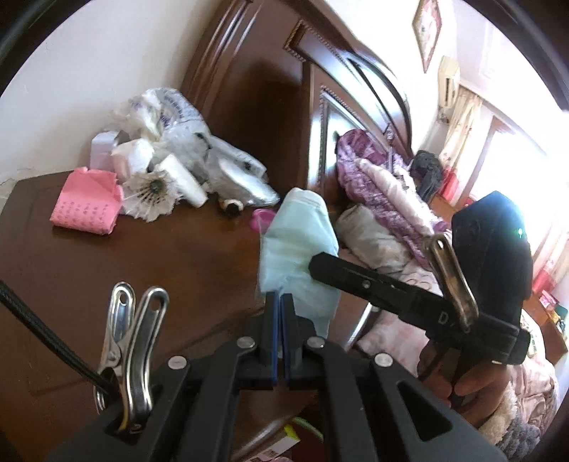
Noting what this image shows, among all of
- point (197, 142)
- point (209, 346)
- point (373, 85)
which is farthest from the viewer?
point (373, 85)

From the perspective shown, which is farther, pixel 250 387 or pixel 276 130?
pixel 276 130

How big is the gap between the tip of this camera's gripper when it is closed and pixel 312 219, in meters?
0.054

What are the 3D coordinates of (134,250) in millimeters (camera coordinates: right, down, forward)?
(-125, 8, 165)

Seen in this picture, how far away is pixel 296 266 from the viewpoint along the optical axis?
12.9 centimetres

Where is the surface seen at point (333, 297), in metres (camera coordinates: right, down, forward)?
(0.035, 0.035, 0.128)

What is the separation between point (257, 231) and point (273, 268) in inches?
5.90

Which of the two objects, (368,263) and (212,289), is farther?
(368,263)

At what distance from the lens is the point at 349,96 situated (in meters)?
0.434

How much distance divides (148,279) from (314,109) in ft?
1.213

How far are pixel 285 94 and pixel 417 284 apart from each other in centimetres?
43.3

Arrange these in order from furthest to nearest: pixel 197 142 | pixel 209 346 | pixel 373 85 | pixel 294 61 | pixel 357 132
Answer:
1. pixel 373 85
2. pixel 357 132
3. pixel 294 61
4. pixel 197 142
5. pixel 209 346

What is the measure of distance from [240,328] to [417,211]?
47.6 cm

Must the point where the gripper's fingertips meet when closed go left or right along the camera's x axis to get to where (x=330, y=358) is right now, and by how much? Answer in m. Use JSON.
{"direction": "right", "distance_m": 0.019}

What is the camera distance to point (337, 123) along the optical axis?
40.9 cm

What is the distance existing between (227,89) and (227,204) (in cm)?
23.1

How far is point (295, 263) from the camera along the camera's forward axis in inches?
5.08

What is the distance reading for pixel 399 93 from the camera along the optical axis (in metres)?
0.692

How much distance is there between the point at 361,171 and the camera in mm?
469

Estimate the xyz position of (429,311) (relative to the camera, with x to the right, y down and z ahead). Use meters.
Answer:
(0.069, 0.031, 0.076)

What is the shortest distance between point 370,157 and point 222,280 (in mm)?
505

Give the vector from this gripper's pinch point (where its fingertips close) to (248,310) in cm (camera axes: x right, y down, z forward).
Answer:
(-2.2, 2.0, 3.6)

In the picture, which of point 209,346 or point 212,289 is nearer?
point 209,346

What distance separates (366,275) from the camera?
111 mm

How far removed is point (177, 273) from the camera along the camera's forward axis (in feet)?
0.548

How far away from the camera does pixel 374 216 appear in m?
0.438

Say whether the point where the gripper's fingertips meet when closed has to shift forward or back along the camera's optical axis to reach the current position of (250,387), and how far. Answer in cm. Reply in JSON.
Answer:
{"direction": "back", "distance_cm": 6.5}
